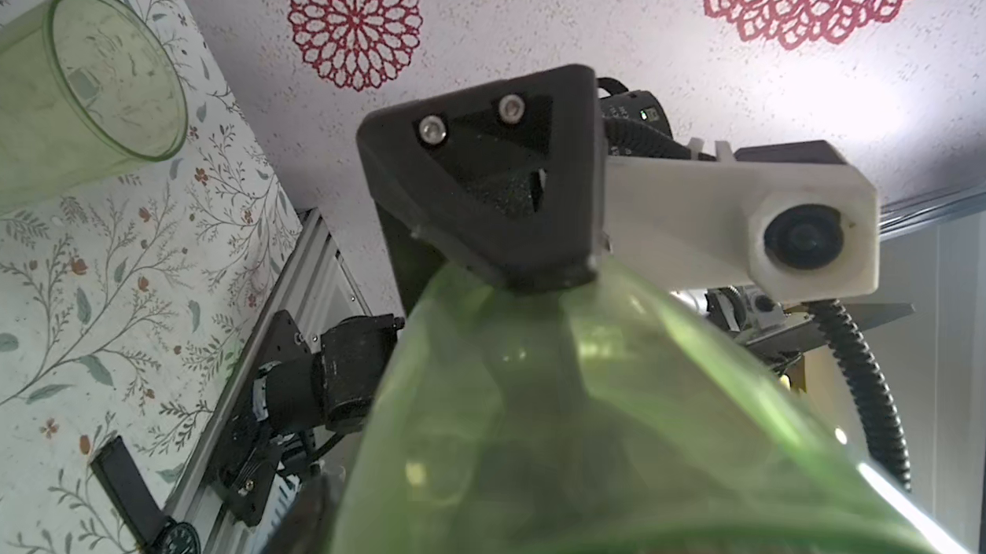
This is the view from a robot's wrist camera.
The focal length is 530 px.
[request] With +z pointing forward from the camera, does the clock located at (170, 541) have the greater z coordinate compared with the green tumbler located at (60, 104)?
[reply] yes
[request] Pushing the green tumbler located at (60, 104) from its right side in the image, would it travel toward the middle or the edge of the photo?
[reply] the edge
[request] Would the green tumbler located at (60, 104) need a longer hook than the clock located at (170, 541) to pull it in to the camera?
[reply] no
